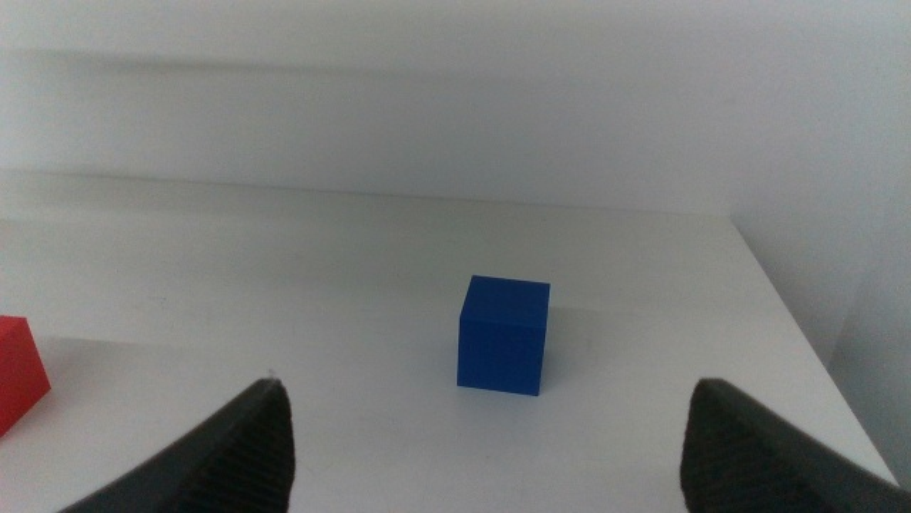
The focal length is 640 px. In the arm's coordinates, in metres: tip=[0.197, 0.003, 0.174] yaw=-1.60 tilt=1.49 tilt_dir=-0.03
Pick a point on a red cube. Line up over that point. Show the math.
Red cube: at (23, 378)
Spot straight below the gripper: below the image
Gap right in the image ≈ -0.240 m
Gap up in the image ≈ 0.194 m
Image right, in the arm's axes = (cos(yaw), sin(yaw)) = (cos(-1.60), sin(-1.60)) = (-0.029, -1.000)
Image up, in the arm's axes = (-sin(yaw), cos(yaw)) = (1.000, -0.029)
Move = gap right × image right + gap up × image up = -0.240 × (-0.029, -1.000) + 0.194 × (1.000, -0.029) = (0.201, 0.234) m
New position = tip + move = (0.197, 0.003) + (0.201, 0.234) = (0.398, 0.237) m
Length of the move = √(0.201² + 0.234²) = 0.308 m
Lined up before moving (within 0.02 m)? 0.308 ≥ 0.02, so no
